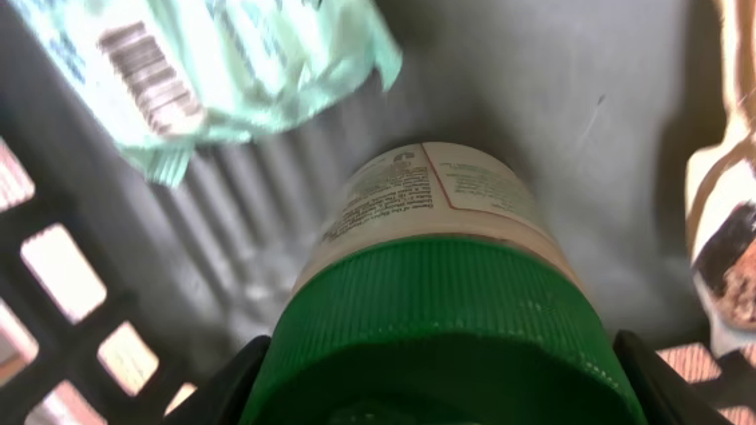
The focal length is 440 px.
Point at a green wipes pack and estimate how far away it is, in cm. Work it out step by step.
Position in the image: (206, 51)
Edge pixels: (63, 74), (396, 74)
Apparent span = 396 - 63 = 333 px
Actual span: about 7.7 cm
Depth = focal length * actual span / apparent span = 440 * 7.7 / 333 = 10.2 cm
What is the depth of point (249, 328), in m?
0.158
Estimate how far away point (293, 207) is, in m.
0.140
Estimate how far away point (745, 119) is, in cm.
11.5
